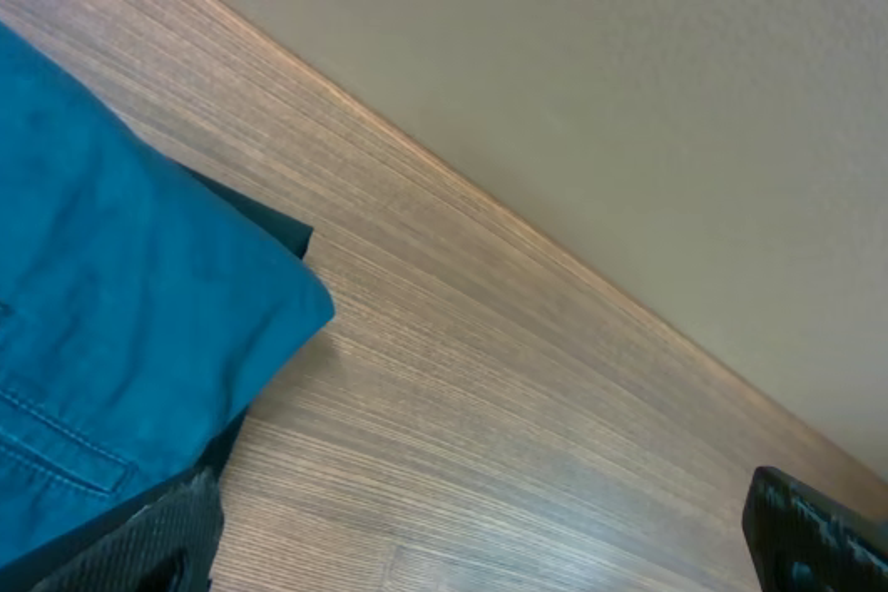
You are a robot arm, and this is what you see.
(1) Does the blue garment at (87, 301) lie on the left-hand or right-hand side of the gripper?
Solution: Left
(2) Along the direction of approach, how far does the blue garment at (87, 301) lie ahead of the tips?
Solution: Roughly 4.6 inches
